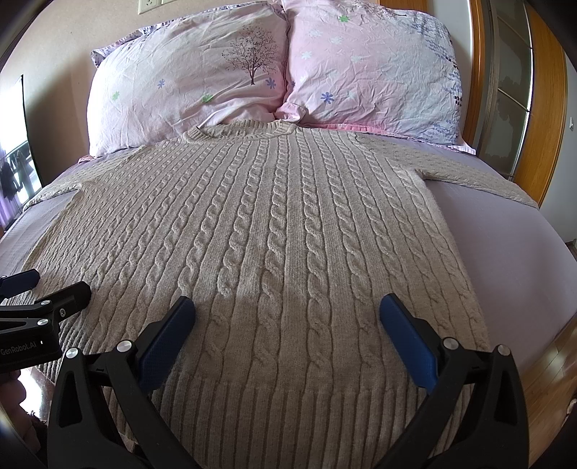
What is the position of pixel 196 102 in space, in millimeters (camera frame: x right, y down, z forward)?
(-177, -255, 347)

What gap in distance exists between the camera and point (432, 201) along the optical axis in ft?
0.586

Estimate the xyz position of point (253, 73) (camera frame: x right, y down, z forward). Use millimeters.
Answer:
(-68, -318, 352)

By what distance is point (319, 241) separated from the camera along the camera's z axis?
0.148 m

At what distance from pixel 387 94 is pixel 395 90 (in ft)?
0.068

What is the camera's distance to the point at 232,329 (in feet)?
0.332

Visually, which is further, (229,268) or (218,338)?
(229,268)

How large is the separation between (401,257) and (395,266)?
0.010 m

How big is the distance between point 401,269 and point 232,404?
0.397 ft

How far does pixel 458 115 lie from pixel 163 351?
592 mm

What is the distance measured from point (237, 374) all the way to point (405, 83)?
49.0 cm

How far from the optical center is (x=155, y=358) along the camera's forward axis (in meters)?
0.063

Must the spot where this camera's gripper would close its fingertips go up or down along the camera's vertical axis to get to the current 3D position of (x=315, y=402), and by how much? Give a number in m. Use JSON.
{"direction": "down", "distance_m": 0.035}

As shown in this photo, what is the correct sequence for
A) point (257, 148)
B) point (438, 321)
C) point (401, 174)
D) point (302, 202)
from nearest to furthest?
point (438, 321) < point (302, 202) < point (401, 174) < point (257, 148)

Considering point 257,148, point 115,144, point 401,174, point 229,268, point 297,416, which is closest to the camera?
point 297,416

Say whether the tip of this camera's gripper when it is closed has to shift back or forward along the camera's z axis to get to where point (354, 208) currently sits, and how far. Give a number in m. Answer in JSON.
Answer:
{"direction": "forward", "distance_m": 0.049}

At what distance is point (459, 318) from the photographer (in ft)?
0.311

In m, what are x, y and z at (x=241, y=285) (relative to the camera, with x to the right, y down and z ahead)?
(-0.026, 0.028, 0.121)

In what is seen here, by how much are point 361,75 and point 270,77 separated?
0.590ft

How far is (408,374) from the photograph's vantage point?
78 millimetres

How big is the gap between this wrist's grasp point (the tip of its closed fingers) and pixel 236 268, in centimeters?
3.6

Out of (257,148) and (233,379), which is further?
(257,148)

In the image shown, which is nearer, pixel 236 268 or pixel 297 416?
pixel 297 416

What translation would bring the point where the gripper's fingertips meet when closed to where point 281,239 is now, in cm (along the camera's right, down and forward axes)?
(-0.5, -3.3, 2.1)

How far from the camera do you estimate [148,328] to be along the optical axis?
0.073 metres

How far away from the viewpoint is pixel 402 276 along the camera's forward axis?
0.122 m

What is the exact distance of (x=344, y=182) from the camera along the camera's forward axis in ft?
0.703
